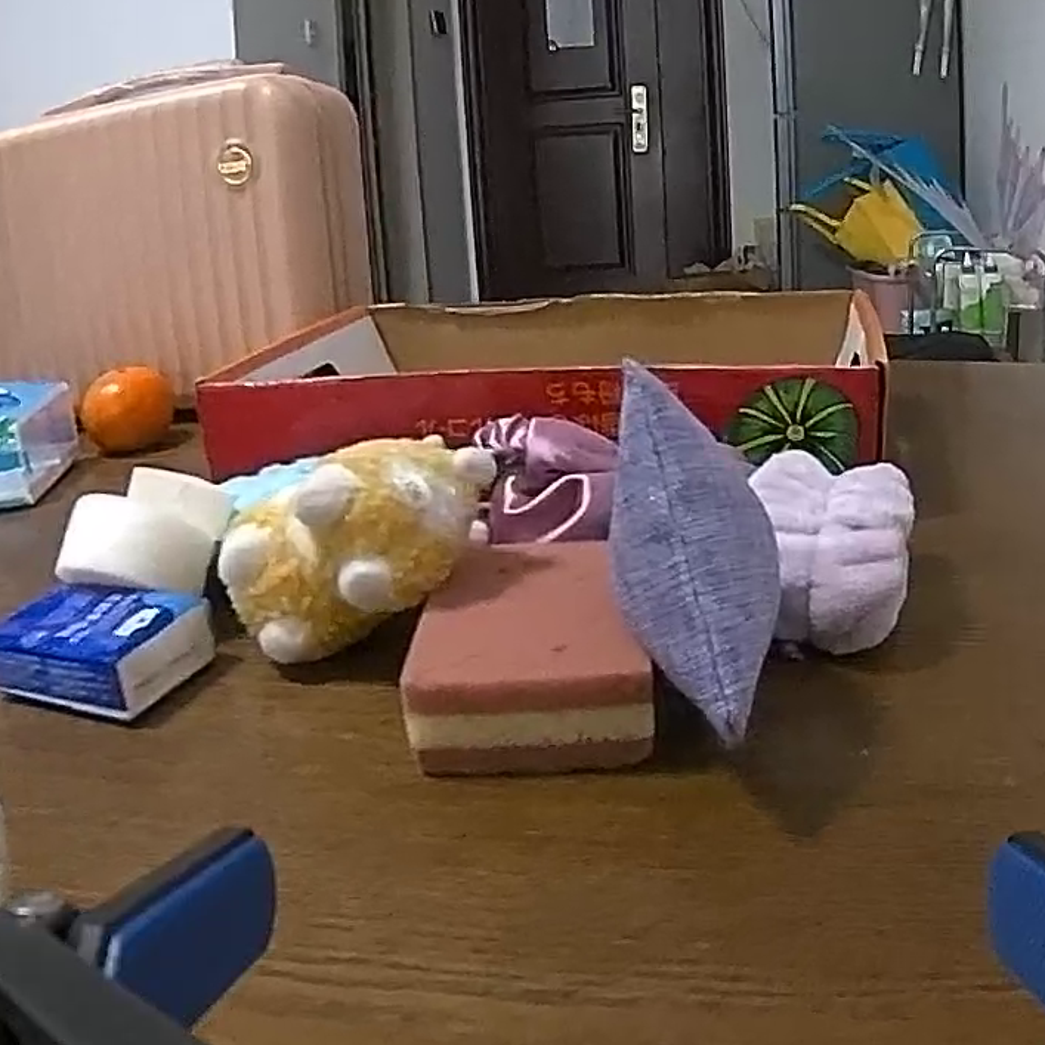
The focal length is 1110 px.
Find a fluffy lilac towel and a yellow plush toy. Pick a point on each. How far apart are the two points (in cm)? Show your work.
Fluffy lilac towel: pixel (841, 531), depth ≈ 35.8 cm
Yellow plush toy: pixel (365, 537), depth ≈ 33.2 cm
Difference across the image ≈ 15.1 cm
Depth difference = 35.8 − 33.2 = 2.6 cm
Distance = √(difference across the image² + depth difference²) = √(15.1² + 2.6²) = 15.3 cm
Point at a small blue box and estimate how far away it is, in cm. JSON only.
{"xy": [95, 651], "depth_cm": 33.9}
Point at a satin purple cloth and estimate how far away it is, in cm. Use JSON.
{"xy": [555, 491], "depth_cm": 40.0}
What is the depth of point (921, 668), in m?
0.359
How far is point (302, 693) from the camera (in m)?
0.363
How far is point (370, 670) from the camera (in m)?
0.376
